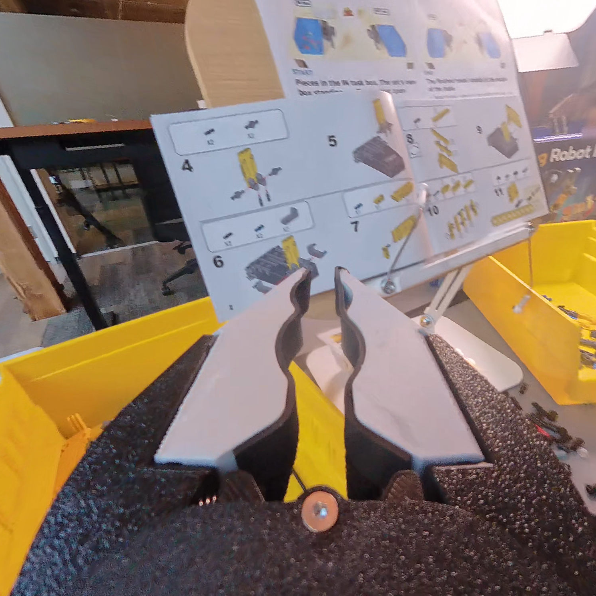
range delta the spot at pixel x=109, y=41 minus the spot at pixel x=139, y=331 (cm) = 261.3
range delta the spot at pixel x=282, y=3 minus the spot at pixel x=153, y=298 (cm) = -215.1
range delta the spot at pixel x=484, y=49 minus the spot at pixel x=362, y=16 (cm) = 5.4
